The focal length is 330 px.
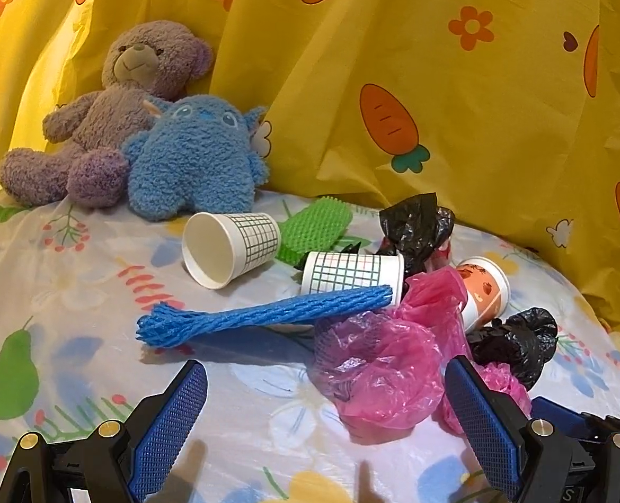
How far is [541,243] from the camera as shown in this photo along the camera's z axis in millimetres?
470

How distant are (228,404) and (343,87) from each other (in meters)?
0.374

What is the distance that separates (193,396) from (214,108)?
1.334 feet

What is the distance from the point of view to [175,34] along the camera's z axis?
0.411m

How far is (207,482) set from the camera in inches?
5.16

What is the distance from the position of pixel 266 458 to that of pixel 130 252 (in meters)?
0.246

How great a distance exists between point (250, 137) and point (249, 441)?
0.423m

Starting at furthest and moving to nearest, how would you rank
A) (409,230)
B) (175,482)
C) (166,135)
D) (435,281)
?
(166,135) → (409,230) → (435,281) → (175,482)

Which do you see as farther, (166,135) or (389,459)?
(166,135)

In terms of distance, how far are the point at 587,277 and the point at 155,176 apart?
797 millimetres

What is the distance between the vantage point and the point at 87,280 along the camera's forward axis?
24.3 centimetres

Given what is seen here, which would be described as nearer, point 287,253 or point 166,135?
point 287,253

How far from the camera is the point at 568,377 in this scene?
248mm

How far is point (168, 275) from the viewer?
0.284 m

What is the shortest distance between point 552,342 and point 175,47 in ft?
2.041

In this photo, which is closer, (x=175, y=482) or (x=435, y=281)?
(x=175, y=482)

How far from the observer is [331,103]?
15.29 inches

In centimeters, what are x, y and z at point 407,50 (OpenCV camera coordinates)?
(14.8, -32.3, 42.3)

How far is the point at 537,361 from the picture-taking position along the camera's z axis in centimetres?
19.3

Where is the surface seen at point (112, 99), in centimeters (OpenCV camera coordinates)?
(-32.1, -25.2, 40.8)

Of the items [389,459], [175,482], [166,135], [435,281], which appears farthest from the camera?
[166,135]

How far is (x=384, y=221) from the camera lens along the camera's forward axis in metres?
0.362

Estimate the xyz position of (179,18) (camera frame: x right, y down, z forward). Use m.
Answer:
(-0.238, -0.422, 0.432)
